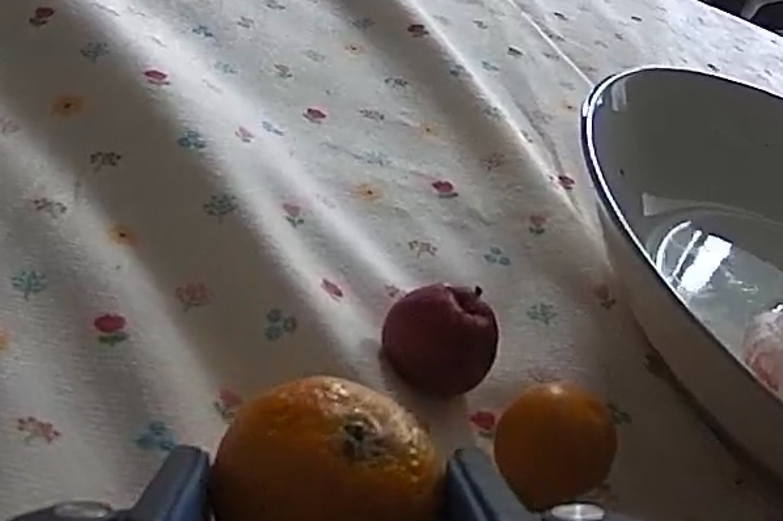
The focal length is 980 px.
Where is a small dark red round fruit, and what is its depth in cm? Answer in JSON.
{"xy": [436, 331], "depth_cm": 20.6}
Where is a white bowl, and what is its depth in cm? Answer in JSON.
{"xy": [720, 183], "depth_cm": 31.3}
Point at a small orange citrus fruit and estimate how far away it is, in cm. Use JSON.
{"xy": [327, 478], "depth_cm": 13.2}
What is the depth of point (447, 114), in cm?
31.4
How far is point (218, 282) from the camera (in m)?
0.22
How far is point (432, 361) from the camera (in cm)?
20.6
